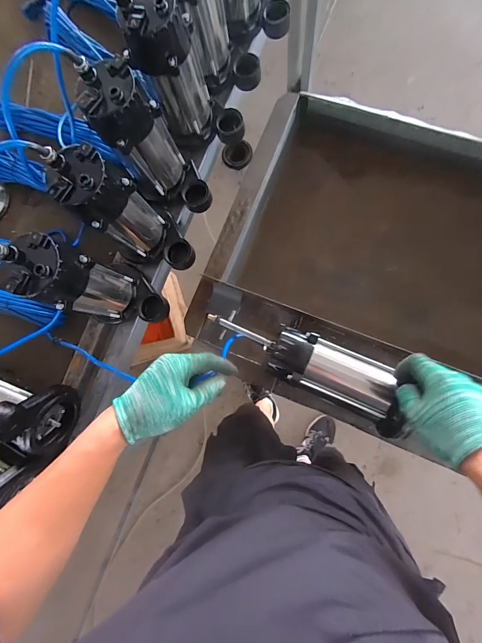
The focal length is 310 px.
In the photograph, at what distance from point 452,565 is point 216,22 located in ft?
5.74

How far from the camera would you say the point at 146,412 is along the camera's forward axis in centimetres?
34.4

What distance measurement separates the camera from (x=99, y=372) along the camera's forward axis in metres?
0.62

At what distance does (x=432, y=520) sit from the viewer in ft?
3.89

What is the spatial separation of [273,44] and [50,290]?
1.65m

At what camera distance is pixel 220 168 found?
146.7 centimetres

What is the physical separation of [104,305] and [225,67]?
1.752 ft

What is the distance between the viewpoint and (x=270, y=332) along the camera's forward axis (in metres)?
0.59

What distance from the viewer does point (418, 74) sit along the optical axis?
152.1 cm

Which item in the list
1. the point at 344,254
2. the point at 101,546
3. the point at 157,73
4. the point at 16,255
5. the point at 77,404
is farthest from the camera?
the point at 101,546

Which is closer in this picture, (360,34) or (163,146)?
(163,146)

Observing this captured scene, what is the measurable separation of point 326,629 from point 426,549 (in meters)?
1.38

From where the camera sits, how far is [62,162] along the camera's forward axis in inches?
16.19

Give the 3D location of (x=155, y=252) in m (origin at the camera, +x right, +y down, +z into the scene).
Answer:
(-0.167, -0.134, 0.604)

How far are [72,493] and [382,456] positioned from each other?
1259mm

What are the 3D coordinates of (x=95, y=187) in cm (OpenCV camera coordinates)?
(-19.5, -18.0, 41.4)

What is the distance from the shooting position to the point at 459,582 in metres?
1.13

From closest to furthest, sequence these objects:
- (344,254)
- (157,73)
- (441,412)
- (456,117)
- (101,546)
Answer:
(441,412) < (157,73) < (344,254) < (101,546) < (456,117)

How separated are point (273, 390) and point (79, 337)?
1.332 feet

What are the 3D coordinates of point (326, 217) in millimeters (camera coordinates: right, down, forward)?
(223, -272, 805)

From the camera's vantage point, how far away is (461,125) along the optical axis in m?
1.44

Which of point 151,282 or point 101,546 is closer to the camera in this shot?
point 151,282
